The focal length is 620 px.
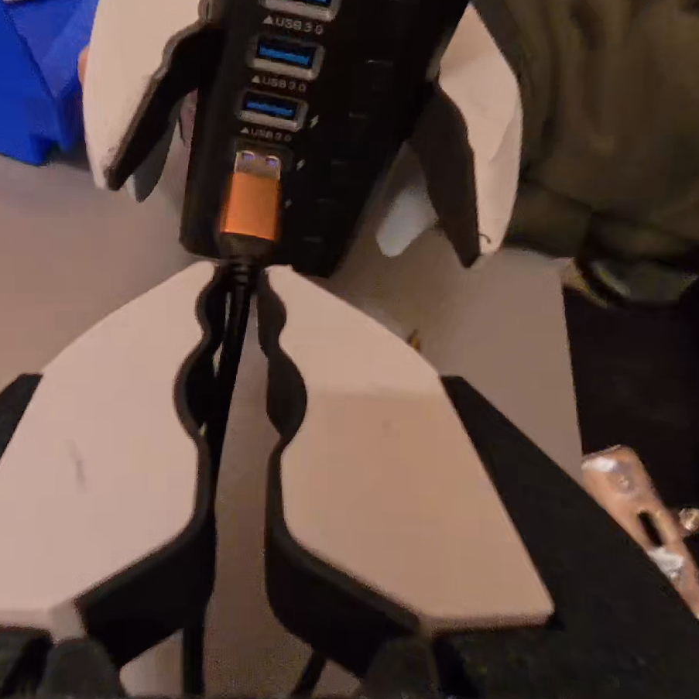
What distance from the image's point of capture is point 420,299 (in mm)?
278

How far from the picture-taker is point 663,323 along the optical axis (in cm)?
37.1

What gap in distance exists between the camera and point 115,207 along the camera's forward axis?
0.818ft

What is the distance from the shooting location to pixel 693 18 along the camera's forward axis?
289mm

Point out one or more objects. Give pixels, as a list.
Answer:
- black cable (230, 353)

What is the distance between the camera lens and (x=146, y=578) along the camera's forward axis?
2.54 inches

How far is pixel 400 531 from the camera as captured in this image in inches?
2.90

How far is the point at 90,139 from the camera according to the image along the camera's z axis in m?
0.112

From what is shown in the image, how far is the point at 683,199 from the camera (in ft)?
1.029
